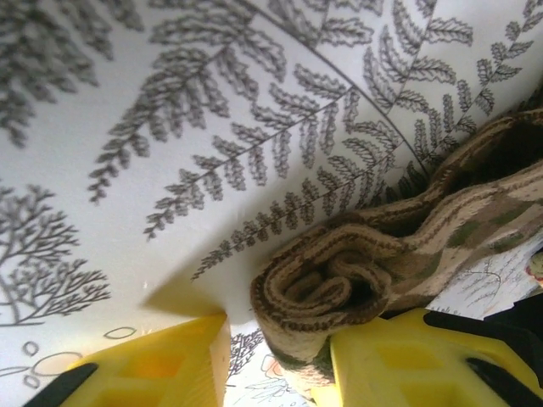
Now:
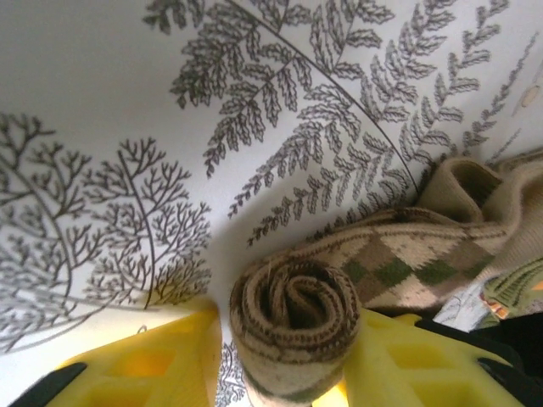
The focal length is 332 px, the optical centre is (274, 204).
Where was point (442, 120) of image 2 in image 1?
[436, 42]
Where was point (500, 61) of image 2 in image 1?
out of view
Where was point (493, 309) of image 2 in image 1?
[541, 283]
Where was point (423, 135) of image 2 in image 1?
[406, 67]
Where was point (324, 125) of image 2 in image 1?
[211, 53]
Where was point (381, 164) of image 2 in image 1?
[340, 114]
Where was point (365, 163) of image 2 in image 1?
[311, 113]
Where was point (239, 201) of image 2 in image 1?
[101, 180]
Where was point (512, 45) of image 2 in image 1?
out of view
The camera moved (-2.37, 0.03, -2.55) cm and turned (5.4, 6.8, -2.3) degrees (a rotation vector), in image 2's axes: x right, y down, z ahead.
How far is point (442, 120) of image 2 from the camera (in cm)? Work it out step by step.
In image 1: (436, 42)
Lens distortion: small
Corrected for the turn = (436, 42) rotated by (-5.4, -6.8, 2.3) degrees = (390, 91)
Parallax in x = 390 − 442 = -52 px
Pixels from centre = 390 − 274 = 116 px
Depth = (focal length × move right − pixels from centre × move ahead) / parallax = (332 × (-2.37) − 116 × (-2.55)) / (-52) = (-786.84 − (-295.8)) / (-52) = -491.04 / (-52) = 9.4 cm
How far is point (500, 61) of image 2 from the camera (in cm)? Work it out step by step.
In image 1: out of view, so can't triangulate
Depth by eye ≈ 9.0 cm
